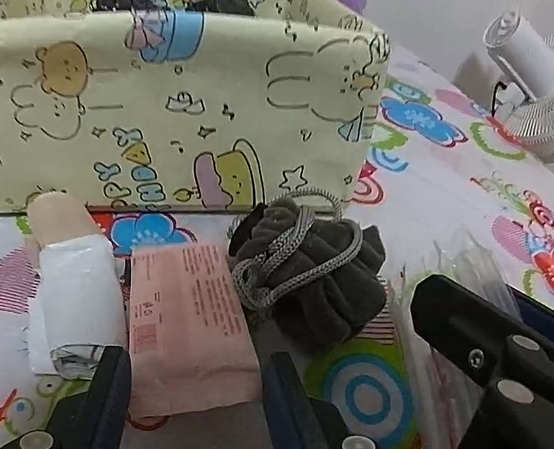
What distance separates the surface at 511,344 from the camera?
0.083 m
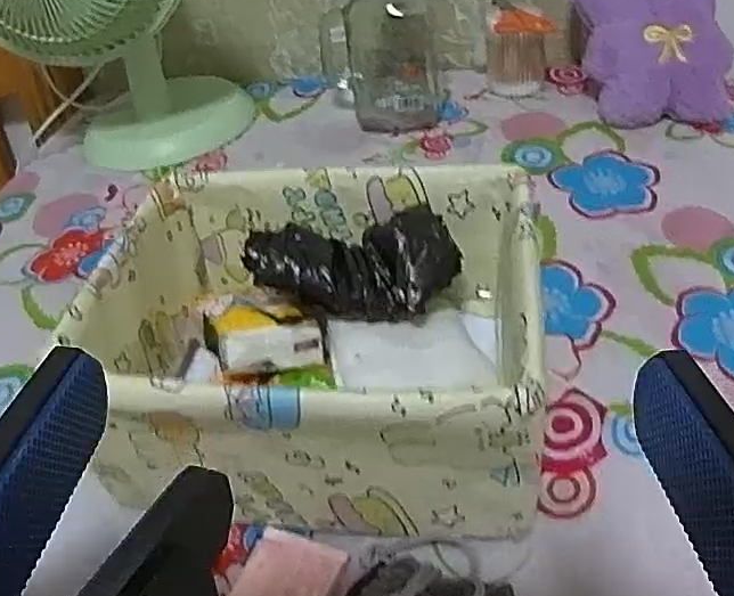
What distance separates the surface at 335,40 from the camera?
0.688 m
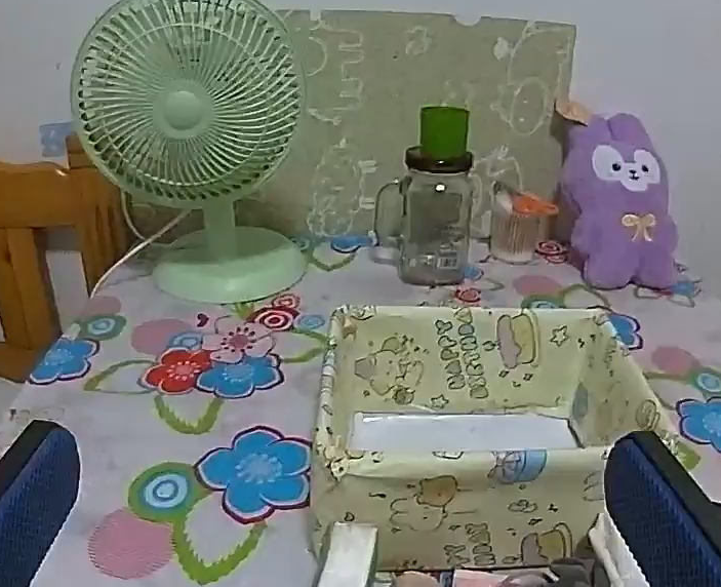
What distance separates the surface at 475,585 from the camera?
0.326 m
